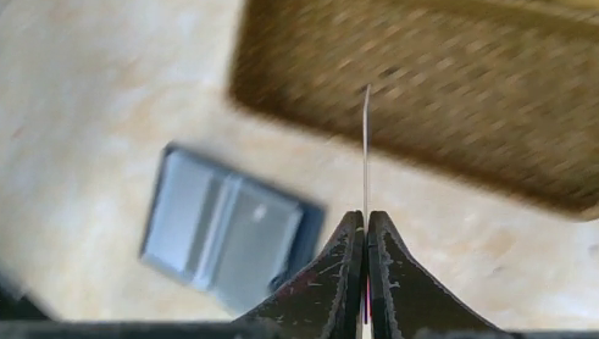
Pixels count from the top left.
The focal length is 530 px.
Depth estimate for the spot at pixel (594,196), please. approximately 29.8 centimetres
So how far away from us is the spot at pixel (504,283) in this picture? approximately 33.1 centimetres
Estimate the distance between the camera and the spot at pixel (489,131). approximately 33.1 centimetres
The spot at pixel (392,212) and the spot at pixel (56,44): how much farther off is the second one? approximately 16.9 centimetres
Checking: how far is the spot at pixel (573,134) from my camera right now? approximately 30.4 centimetres
